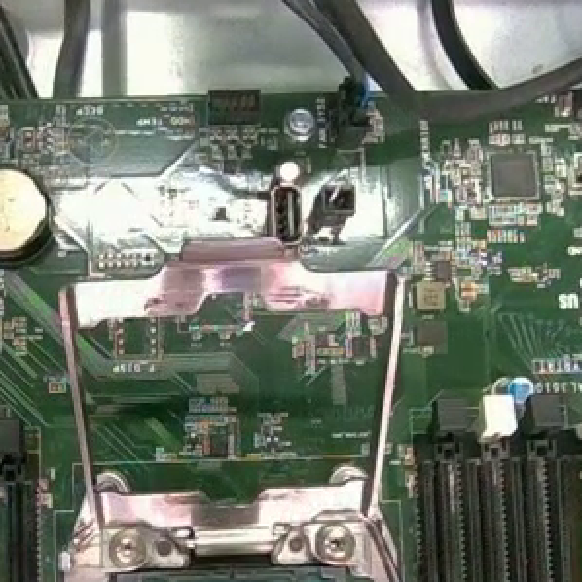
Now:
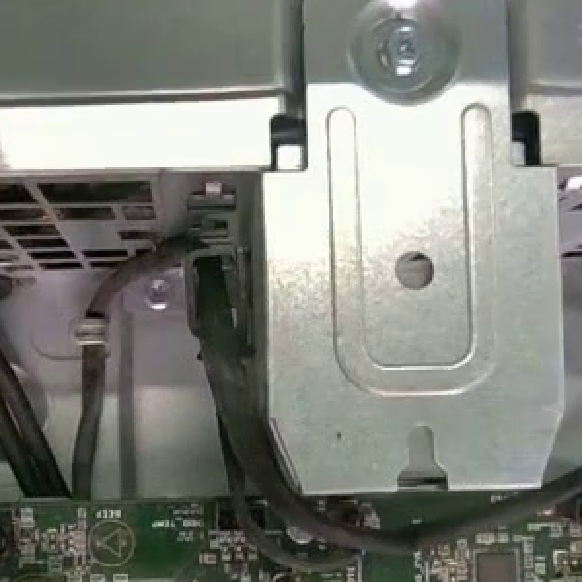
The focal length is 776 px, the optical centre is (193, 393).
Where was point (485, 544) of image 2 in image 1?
[499, 145]
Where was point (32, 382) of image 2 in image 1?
[12, 15]
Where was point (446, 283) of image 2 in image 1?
out of view
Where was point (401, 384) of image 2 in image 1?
out of view
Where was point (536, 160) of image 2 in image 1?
out of view
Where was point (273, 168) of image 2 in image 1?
out of view
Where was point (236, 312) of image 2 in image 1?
out of view
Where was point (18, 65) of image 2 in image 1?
out of view
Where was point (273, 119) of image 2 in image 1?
out of view
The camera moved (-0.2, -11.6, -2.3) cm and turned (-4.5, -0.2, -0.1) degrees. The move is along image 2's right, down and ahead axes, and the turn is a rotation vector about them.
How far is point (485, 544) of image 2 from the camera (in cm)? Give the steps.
Same point in image 1: (499, 145)
Lens distortion: small
Corrected for the turn = (499, 145) rotated by (4.5, 0.2, 0.1) degrees = (512, 76)
Parallax in y = 76 − 544 = -468 px
Pixels from centre = 76 − 393 = -317 px
Depth = (focal length × move down − pixels from centre × move ahead) / parallax = (776 × (-11.6) − (-317) × (-2.3)) / (-468) = (-9001.6 − 729.1) / (-468) = -9730.7 / (-468) = 20.8 cm
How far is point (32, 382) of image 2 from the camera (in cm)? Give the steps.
Same point in image 1: (12, 15)
Lens distortion: small
Corrected for the turn = (12, 15) rotated by (4.5, 0.2, 0.1) degrees = (8, -64)
Parallax in y = -64 − 382 = -446 px
Pixels from centre = -64 − 393 = -457 px
Depth = (focal length × move down − pixels from centre × move ahead) / parallax = (776 × (-11.6) − (-457) × (-2.3)) / (-446) = (-9001.6 − 1051.1) / (-446) = -10052.7 / (-446) = 22.5 cm
